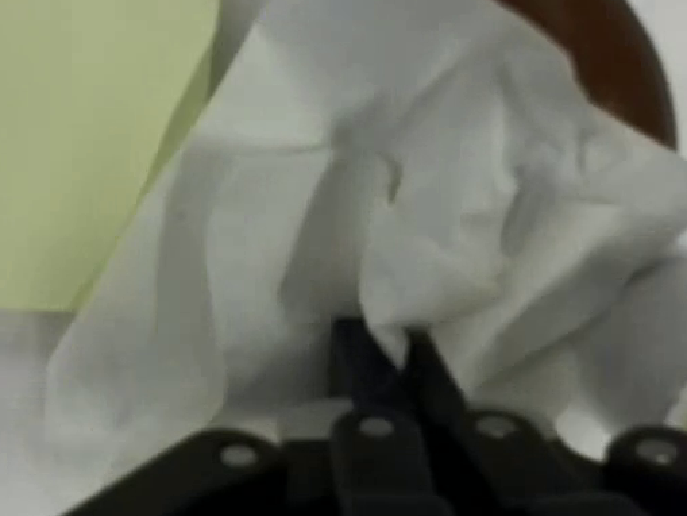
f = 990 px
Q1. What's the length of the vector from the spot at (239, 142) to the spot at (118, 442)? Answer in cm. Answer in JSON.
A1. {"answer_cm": 6}

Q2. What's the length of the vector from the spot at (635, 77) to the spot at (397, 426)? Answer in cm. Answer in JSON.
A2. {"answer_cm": 8}

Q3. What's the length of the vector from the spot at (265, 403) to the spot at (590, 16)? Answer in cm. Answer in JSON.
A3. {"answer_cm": 8}

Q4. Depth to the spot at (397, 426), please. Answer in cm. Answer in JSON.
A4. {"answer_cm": 13}

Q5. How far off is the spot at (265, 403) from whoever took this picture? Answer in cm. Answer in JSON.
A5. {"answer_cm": 16}

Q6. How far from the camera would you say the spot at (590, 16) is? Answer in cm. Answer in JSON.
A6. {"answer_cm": 17}

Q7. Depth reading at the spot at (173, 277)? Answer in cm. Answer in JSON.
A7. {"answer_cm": 16}

